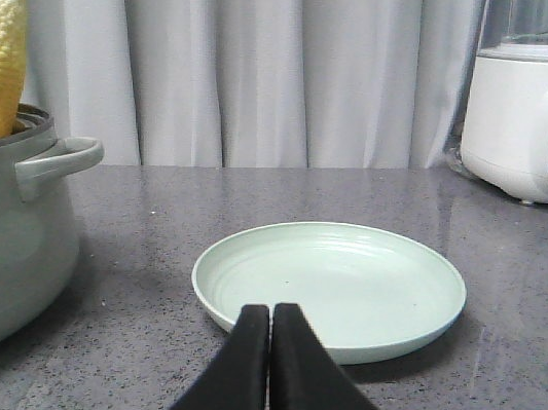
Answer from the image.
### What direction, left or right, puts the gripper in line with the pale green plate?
right

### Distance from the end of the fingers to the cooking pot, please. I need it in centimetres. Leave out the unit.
24.4

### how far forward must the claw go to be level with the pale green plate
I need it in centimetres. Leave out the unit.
24.7

